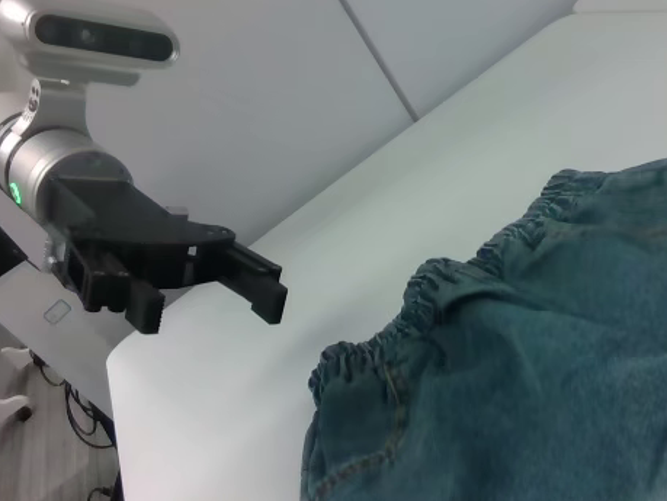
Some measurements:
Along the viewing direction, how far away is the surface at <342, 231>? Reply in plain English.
Measured from the camera, the surface at <342, 231> is 784 millimetres away.
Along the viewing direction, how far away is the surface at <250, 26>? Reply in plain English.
Measured from the camera, the surface at <250, 26> is 838 millimetres away.
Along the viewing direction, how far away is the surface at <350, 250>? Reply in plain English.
Measured from the camera, the surface at <350, 250> is 738 millimetres away.
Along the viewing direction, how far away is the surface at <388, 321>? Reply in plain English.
Measured from the camera, the surface at <388, 321> is 597 millimetres away.
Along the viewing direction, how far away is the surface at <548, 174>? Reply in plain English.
Measured from the camera, the surface at <548, 174> is 636 millimetres away.
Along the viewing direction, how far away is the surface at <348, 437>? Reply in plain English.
Measured from the camera, the surface at <348, 437> is 500 millimetres away.
